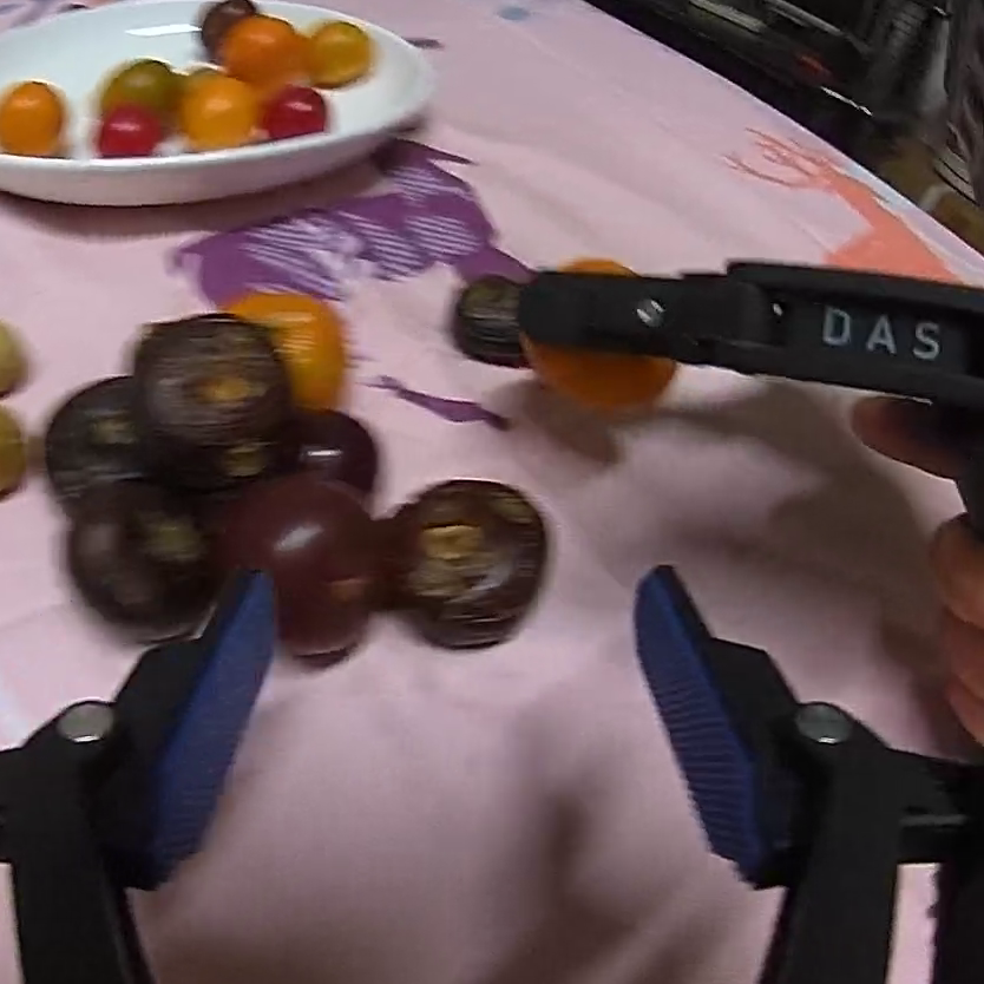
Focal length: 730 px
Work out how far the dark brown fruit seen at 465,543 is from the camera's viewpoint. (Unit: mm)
About 153 mm.
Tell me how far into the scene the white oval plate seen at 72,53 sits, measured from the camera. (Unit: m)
The depth is 0.345 m.
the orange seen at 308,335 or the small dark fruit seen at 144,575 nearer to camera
The small dark fruit, by the look of it.
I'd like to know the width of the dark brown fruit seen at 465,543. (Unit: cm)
3.5 cm
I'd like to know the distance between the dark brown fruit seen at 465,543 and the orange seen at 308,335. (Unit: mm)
roughly 75 mm
